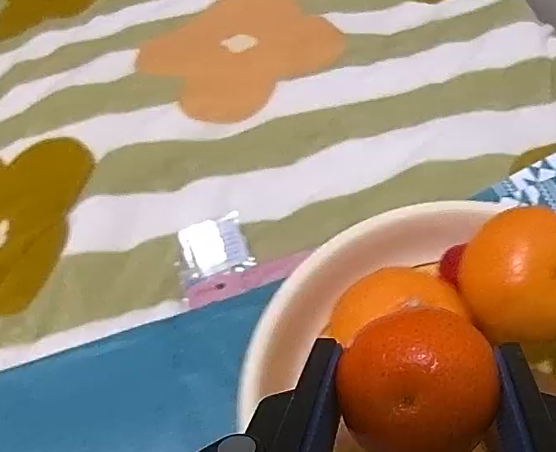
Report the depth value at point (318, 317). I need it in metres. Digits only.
0.222
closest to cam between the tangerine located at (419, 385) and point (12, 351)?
tangerine located at (419, 385)
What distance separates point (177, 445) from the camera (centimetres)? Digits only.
21.5
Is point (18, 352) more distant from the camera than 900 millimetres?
No.
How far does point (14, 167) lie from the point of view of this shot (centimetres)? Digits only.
57.9
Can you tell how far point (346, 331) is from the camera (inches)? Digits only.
7.4
